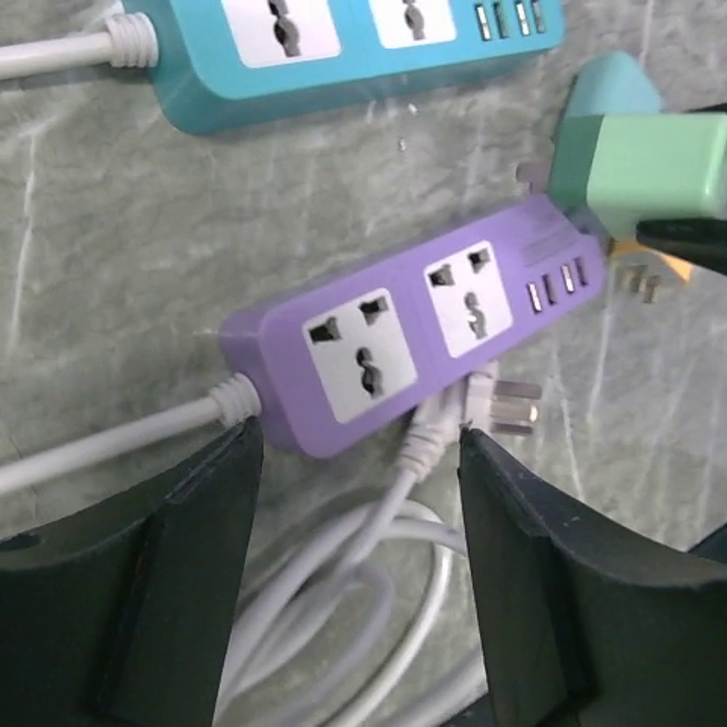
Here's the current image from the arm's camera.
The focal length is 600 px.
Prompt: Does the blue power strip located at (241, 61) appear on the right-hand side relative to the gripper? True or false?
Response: false

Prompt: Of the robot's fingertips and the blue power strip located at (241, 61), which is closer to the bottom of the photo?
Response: the robot's fingertips

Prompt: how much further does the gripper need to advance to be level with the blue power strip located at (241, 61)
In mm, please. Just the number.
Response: 84

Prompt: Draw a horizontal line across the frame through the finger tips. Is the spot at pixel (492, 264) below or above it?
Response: above

